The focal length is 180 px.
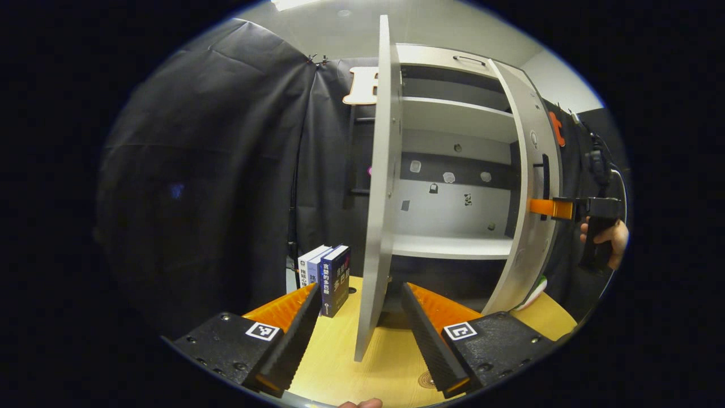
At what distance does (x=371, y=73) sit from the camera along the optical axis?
66.6 cm

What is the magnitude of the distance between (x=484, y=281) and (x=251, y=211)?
0.940 m

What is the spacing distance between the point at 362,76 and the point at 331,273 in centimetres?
97.7

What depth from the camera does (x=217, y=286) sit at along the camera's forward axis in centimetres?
45.8

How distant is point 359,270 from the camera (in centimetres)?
82.2

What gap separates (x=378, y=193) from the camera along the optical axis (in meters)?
0.161

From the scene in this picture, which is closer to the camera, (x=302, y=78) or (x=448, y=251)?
(x=448, y=251)

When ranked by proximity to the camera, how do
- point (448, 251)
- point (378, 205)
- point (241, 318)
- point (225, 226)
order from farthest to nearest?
1. point (225, 226)
2. point (448, 251)
3. point (378, 205)
4. point (241, 318)

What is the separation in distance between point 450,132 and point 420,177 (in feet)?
0.802

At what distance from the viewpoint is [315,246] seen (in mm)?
790

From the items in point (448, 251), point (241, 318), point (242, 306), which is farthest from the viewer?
point (242, 306)

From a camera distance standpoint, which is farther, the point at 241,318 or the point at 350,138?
the point at 350,138

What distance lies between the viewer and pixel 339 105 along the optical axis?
731 mm

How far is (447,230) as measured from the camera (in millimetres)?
634

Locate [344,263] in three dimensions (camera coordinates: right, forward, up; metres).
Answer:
(-0.057, 0.566, -0.211)

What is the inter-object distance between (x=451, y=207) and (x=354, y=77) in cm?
83.3

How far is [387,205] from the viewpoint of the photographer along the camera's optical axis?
0.179 meters

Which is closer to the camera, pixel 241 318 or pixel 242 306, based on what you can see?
pixel 241 318

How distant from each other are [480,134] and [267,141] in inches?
32.37

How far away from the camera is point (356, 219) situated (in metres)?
0.790

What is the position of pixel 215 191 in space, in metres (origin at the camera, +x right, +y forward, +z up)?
(-0.464, 0.436, 0.057)

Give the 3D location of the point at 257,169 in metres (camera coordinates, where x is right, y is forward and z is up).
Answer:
(-0.390, 0.586, 0.162)

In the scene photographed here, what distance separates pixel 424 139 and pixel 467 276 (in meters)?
0.630
